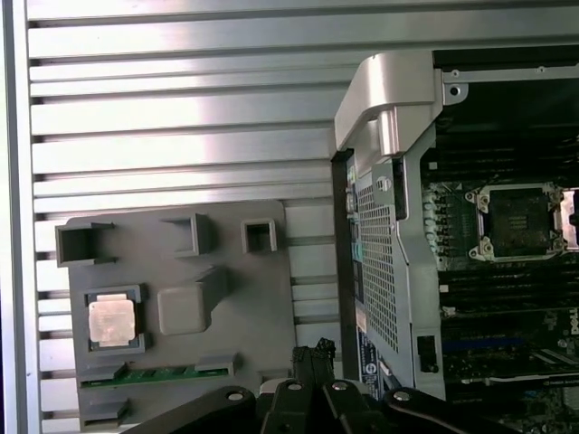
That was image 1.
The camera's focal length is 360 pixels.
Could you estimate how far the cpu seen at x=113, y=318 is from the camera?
337 millimeters
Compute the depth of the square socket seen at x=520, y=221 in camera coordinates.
347 millimeters
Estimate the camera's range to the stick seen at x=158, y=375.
335 millimeters
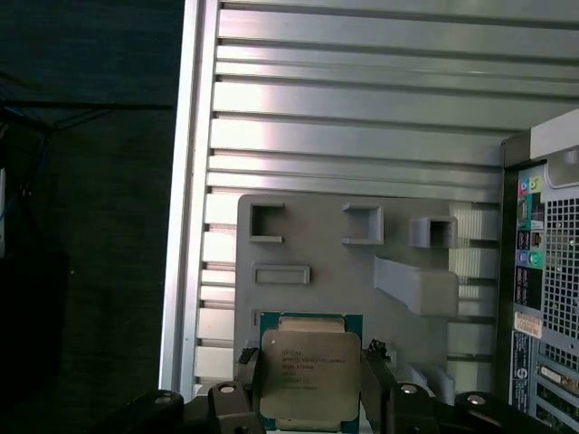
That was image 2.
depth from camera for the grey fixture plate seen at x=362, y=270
367 millimeters
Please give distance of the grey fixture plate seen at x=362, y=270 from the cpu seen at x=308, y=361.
224 millimeters
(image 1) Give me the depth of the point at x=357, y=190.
309 millimeters
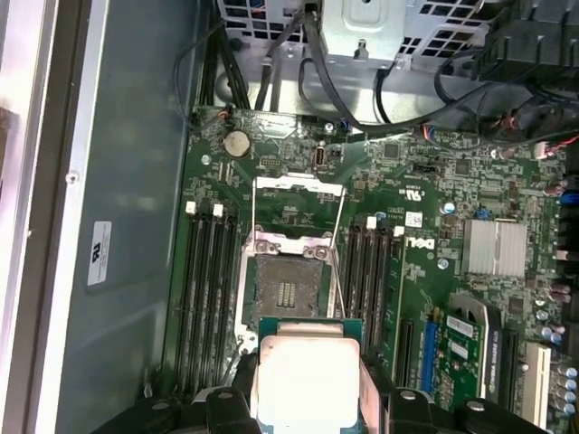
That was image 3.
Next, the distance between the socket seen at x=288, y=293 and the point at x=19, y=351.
179 millimeters
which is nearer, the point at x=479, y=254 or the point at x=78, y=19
the point at x=78, y=19
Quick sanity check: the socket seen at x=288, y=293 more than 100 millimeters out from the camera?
yes
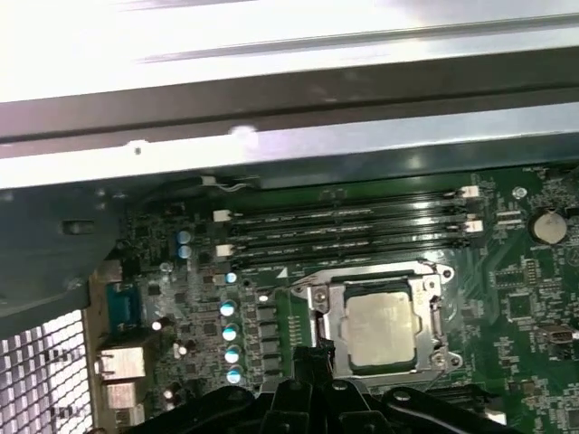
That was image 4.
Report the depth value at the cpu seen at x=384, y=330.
219 millimeters
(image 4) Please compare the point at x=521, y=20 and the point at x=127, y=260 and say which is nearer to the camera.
the point at x=127, y=260
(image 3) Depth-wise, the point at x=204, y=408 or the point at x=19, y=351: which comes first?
the point at x=204, y=408
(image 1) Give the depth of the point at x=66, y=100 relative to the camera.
366 millimeters
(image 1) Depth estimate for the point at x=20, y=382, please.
356 millimeters
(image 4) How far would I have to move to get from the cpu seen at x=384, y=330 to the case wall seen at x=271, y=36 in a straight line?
208 millimeters
